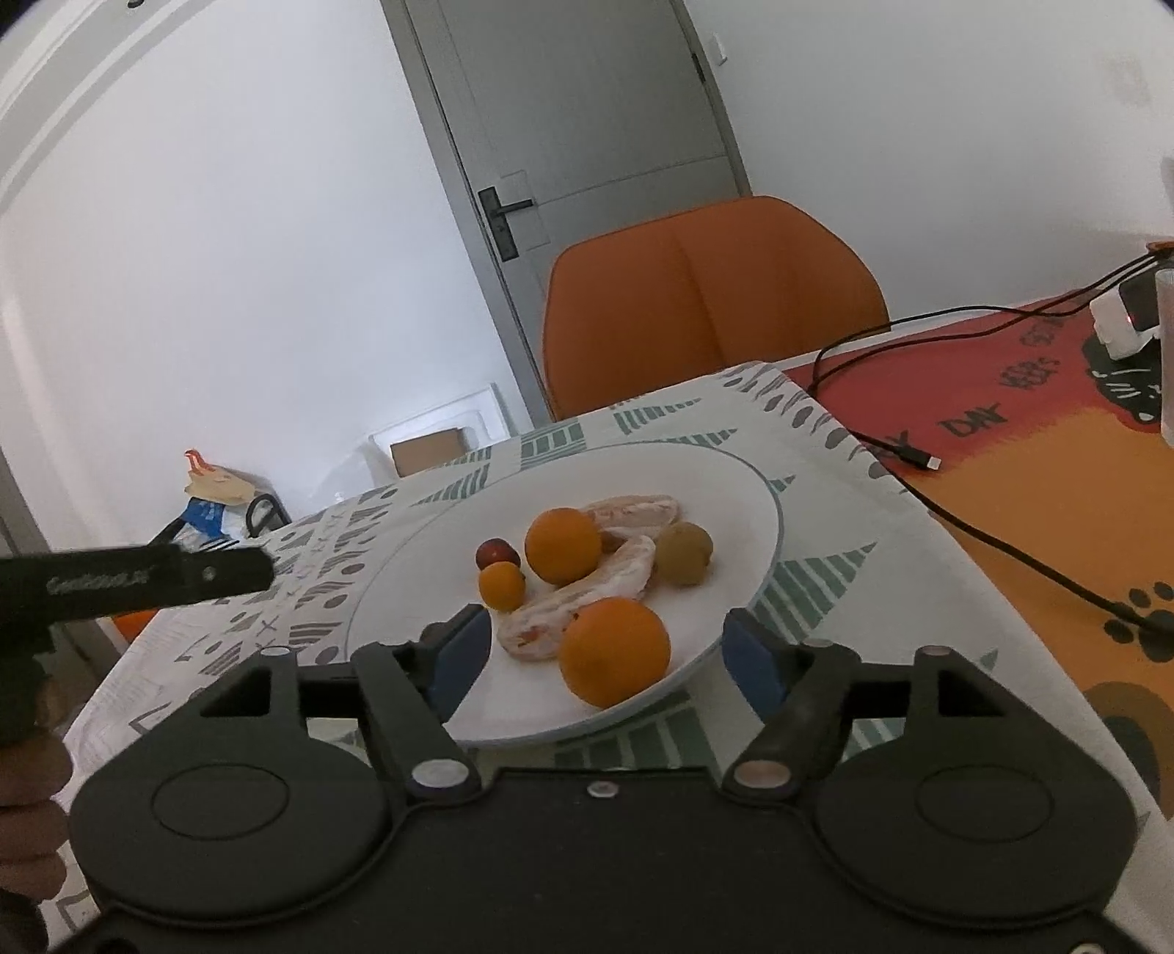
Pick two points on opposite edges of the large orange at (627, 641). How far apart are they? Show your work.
Actual size ≈ 4.2 cm
Edge pixels: (561, 675), (663, 624)
Size in the image = √((663 - 561)² + (675 - 624)²) = 114 px
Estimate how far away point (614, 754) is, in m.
0.18
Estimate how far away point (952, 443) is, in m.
0.29
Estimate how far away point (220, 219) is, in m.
1.36
